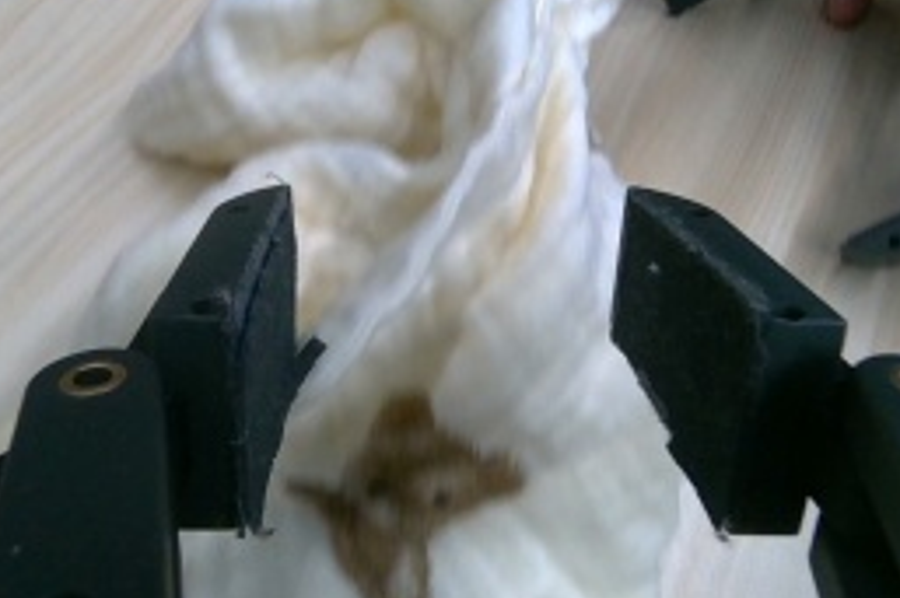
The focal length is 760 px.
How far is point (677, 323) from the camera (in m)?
0.086
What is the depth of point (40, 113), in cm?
19.2
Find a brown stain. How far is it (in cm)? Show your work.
Pixel: (421, 477)
Opposite edges: (346, 568), (447, 434)
Span in the image = √((447 - 346)² + (568 - 434)²) = 168 px
Actual span ≈ 3.2 cm
Depth = focal length × actual span / span in the image = 760 × 3.2 / 168 = 14.5 cm
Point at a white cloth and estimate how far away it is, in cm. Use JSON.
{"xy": [369, 82], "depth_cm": 16.3}
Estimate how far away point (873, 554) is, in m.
0.063
